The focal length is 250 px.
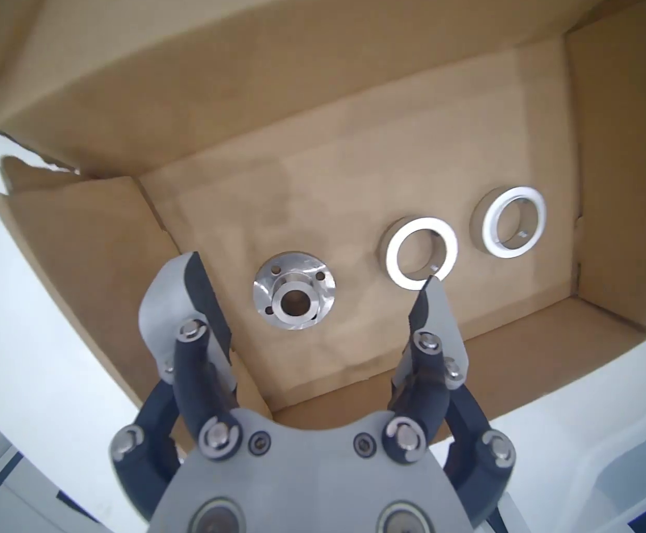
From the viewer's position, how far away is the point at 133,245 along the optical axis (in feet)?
0.405

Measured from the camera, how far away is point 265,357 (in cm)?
18.6

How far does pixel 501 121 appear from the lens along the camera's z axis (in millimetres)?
161

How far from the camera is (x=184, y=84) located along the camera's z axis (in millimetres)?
96

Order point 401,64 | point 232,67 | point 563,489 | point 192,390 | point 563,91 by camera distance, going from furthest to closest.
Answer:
point 563,489 > point 563,91 > point 401,64 > point 232,67 > point 192,390

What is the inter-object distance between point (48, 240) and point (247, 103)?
0.349 ft

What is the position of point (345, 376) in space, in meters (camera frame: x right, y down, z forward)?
(0.019, 0.090, 0.202)

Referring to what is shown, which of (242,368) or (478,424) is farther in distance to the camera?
(242,368)

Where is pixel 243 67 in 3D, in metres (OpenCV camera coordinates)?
(-0.033, -0.083, 0.099)

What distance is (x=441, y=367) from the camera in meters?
0.082

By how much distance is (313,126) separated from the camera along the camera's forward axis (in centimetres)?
14.7

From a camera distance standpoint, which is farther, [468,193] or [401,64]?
[468,193]

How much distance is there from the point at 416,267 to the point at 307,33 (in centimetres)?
14.8

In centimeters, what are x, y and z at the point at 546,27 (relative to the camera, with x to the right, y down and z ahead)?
(13.5, -14.4, 13.5)

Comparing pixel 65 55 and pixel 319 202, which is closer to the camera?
pixel 65 55

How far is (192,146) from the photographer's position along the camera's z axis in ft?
0.440

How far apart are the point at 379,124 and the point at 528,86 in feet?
0.348

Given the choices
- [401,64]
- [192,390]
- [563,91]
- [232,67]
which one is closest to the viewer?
[192,390]

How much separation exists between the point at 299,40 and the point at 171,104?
60 millimetres

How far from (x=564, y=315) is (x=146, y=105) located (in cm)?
31.2

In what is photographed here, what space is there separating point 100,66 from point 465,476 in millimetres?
172

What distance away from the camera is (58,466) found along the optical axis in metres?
0.193

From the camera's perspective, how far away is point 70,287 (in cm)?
9.4
